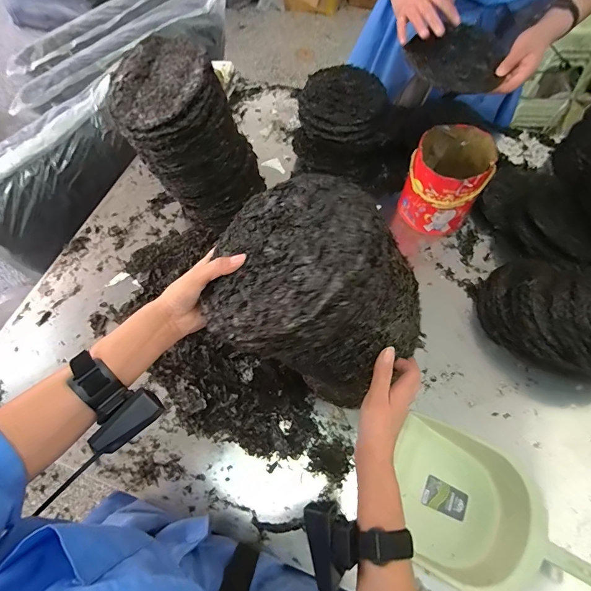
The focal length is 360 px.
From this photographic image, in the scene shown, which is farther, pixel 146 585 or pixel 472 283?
pixel 472 283

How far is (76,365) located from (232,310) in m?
0.17

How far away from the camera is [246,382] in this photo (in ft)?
2.23

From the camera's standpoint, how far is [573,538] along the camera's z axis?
22.83 inches

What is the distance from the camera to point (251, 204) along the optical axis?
432mm

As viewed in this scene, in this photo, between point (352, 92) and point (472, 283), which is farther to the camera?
point (352, 92)

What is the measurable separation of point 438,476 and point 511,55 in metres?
0.81

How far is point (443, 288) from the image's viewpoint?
0.80 metres

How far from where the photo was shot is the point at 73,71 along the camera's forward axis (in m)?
1.18

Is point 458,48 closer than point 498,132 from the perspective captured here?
Yes

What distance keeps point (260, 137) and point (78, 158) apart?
1.729 feet

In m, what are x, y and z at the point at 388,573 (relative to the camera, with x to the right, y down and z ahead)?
(0.082, 0.245, 0.313)

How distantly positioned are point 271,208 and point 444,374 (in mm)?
517

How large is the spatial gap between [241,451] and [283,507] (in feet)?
0.39

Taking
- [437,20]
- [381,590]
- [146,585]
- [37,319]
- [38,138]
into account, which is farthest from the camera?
[38,138]

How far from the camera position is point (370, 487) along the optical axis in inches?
13.81

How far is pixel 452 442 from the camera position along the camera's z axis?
636 mm

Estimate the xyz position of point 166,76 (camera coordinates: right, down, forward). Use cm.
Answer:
(-23.3, -39.6, 64.5)

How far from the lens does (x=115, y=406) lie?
36.2cm

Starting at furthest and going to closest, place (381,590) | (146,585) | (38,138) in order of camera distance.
(38,138) → (381,590) → (146,585)

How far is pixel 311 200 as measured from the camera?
375mm

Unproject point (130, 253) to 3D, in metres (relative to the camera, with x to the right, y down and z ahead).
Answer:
(-0.414, -0.105, 0.894)

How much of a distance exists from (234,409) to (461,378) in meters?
0.45
